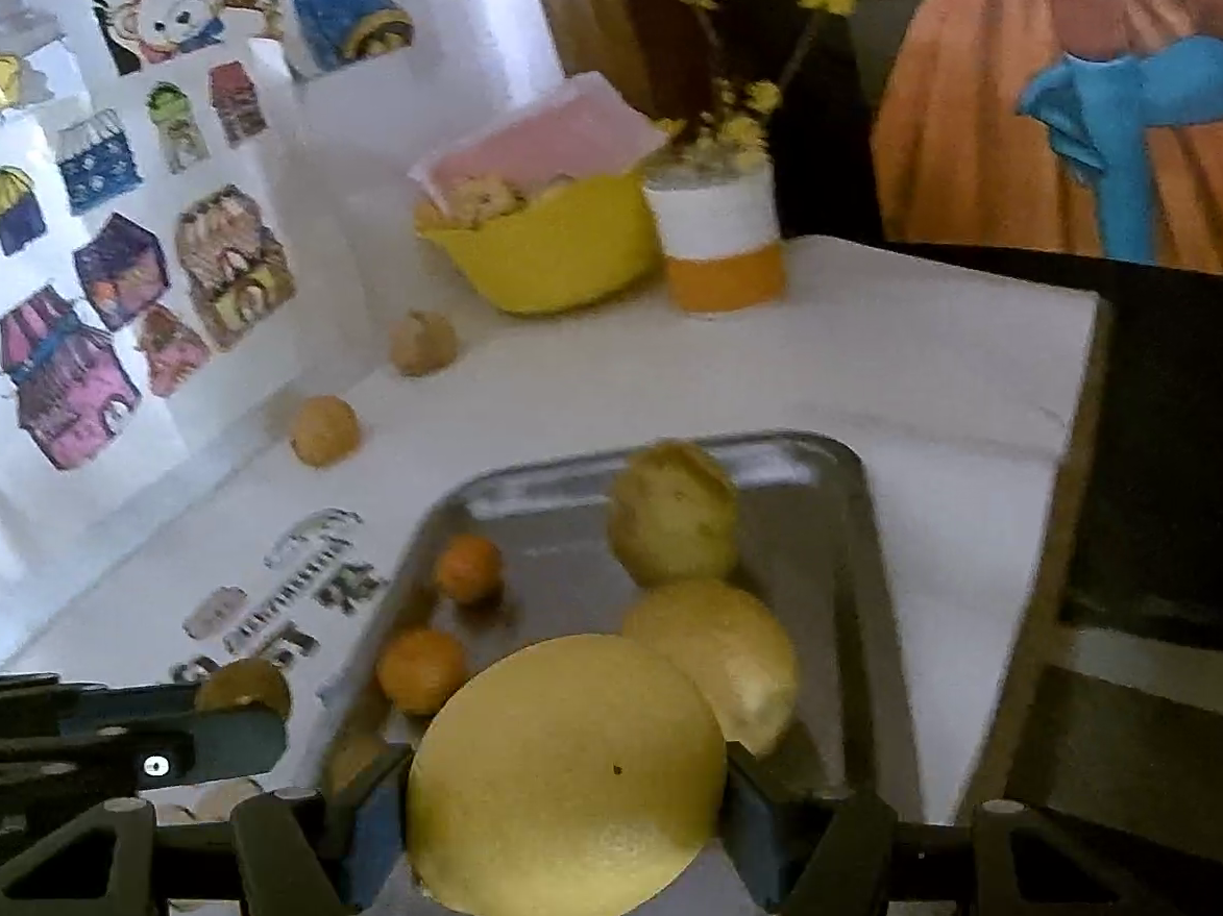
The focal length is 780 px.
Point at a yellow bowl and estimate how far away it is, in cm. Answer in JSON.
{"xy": [582, 242], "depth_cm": 48.7}
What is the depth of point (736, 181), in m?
0.416
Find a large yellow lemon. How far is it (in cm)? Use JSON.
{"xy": [569, 777], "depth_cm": 11.1}
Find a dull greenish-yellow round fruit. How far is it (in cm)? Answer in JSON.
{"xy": [709, 627], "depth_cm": 21.4}
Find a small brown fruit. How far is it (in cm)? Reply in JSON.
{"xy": [326, 425], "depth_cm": 47.0}
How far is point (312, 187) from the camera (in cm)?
49.9
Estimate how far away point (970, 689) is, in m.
0.229
